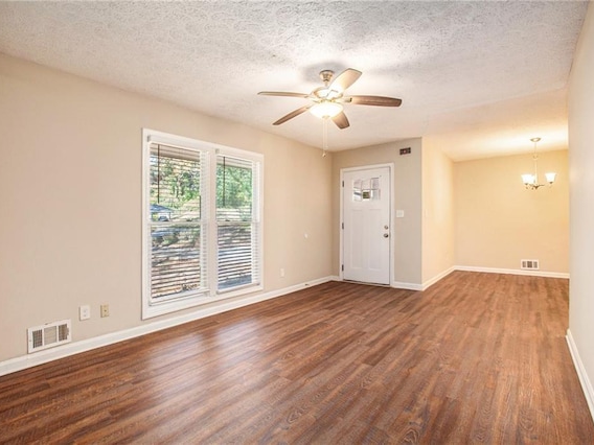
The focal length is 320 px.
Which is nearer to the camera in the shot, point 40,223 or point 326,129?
point 40,223

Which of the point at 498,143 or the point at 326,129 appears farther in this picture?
the point at 498,143

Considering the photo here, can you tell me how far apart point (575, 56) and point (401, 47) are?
1.41 m

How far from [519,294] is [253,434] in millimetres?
5119

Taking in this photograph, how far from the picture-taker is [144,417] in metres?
1.90

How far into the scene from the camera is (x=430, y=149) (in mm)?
5769

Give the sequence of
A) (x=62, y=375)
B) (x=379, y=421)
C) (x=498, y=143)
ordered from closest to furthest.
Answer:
(x=379, y=421)
(x=62, y=375)
(x=498, y=143)

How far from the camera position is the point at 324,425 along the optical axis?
186cm

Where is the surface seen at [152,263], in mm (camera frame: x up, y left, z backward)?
(-455, 1597, -3435)

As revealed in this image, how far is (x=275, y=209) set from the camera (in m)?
4.98

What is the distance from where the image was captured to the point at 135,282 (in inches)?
129

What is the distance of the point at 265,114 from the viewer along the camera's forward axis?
4.02 meters

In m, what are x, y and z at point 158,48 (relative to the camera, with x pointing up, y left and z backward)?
(1.37, 1.09, -2.46)

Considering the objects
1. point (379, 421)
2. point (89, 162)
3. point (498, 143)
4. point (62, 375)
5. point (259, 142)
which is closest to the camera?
point (379, 421)

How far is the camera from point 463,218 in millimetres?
7568

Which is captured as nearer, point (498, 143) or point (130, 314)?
point (130, 314)

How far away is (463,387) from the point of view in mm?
2316

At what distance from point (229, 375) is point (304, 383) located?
0.59m

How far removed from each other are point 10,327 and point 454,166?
8200 mm

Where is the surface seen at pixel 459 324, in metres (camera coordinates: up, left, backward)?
(-1.17, -1.86, -3.70)

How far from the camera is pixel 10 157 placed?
8.08 feet

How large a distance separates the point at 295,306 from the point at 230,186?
1889 mm

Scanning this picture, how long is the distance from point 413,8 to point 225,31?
4.17 ft
